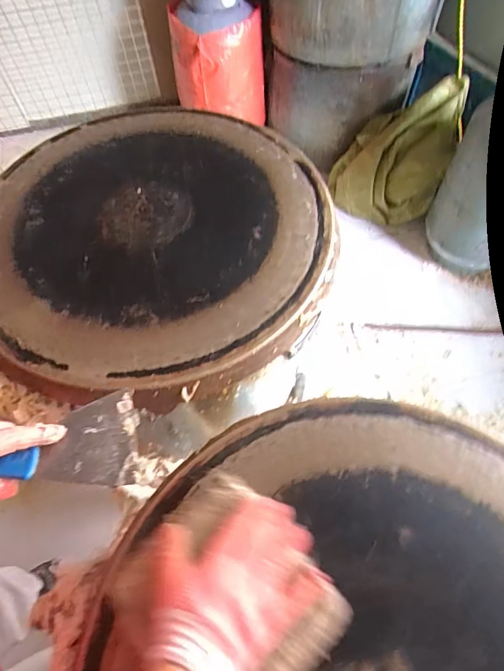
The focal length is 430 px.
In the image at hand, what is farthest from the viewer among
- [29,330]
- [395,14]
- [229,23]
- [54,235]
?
[229,23]

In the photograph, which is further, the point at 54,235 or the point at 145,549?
the point at 54,235

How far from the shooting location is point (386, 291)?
1.311 m

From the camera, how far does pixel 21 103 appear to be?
160.1 centimetres

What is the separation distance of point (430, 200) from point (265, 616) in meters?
1.269

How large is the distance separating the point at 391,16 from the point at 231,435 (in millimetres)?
1147

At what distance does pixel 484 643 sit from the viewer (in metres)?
0.392

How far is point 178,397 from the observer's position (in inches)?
22.05

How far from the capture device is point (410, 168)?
130.0 cm

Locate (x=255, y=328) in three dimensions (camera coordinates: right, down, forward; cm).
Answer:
(0.5, -1.0, 57.8)

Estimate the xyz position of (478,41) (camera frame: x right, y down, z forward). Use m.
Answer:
(0.666, -0.865, 1.255)

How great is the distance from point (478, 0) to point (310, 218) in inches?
41.46

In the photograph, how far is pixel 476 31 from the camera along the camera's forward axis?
1.238 meters

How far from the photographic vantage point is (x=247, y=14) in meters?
1.212

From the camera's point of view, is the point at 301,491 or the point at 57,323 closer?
the point at 301,491

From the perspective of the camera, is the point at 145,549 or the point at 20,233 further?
the point at 20,233

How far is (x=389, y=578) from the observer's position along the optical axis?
16.58 inches

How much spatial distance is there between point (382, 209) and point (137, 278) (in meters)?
1.024

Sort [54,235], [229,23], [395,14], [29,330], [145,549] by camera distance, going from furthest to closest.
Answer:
[229,23], [395,14], [54,235], [29,330], [145,549]

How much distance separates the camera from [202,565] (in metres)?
0.394

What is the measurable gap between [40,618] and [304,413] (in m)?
0.396

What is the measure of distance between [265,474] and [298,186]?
1.489 ft

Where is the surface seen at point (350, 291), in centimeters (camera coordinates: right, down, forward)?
(29.8, -13.4, 129.0)
